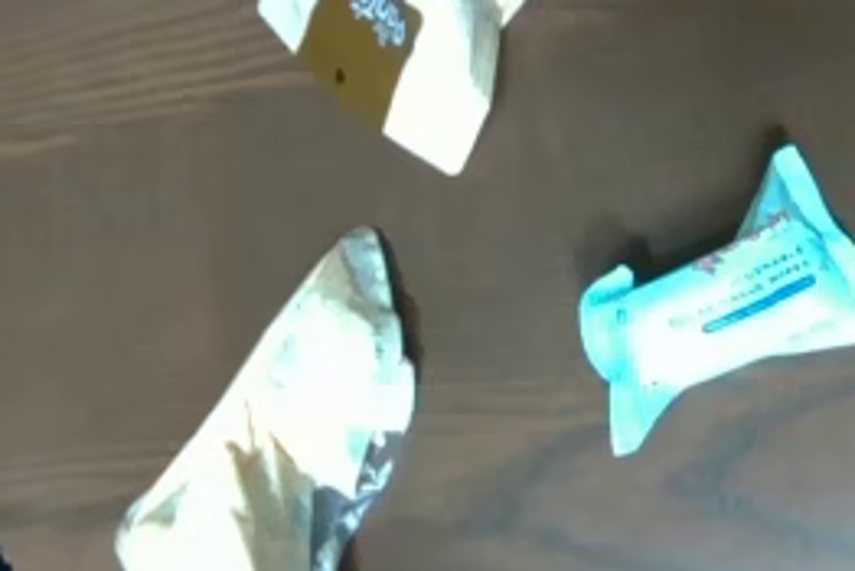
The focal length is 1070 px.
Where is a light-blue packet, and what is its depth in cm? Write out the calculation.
Pixel: (781, 298)
Opposite edges: (589, 351), (846, 239)
Size in the image = √((846 − 589)² + (351 − 239)²) = 280 px
Real size ≈ 11.4 cm
Depth = focal length × real size ÷ size in the image = 1070 × 11.4 ÷ 280 = 43.6 cm
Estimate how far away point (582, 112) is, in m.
0.49
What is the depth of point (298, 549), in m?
0.45
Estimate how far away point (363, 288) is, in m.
0.47
